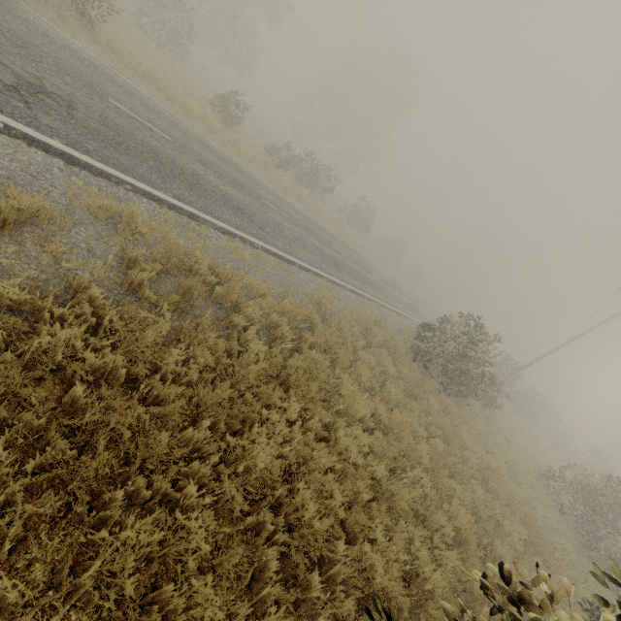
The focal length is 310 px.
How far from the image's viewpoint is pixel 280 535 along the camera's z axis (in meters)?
3.70

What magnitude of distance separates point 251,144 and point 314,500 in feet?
74.4

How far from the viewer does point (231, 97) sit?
709 inches

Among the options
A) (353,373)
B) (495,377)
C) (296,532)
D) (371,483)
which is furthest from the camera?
(495,377)

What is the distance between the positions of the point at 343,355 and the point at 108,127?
7598mm

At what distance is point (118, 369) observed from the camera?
362 centimetres

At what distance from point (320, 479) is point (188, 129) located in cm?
1320

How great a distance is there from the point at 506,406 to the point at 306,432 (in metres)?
28.7

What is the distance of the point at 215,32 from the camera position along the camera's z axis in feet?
95.1

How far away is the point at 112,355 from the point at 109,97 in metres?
8.28

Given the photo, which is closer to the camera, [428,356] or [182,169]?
[182,169]

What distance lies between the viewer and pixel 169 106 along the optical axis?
13219 millimetres

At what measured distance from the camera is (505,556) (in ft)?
23.2

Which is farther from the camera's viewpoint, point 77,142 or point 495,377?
point 495,377

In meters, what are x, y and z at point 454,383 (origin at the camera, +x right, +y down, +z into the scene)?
(6.94, 3.53, 14.95)

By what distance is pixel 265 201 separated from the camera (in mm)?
13109

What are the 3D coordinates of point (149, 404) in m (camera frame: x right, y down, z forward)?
(-2.01, 1.17, 3.88)

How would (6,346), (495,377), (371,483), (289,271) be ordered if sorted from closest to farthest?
(6,346), (371,483), (289,271), (495,377)

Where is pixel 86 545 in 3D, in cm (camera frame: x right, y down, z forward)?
(-190, 200, 264)

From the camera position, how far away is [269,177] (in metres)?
19.0

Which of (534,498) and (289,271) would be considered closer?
(289,271)

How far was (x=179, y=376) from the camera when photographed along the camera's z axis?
4.33 metres
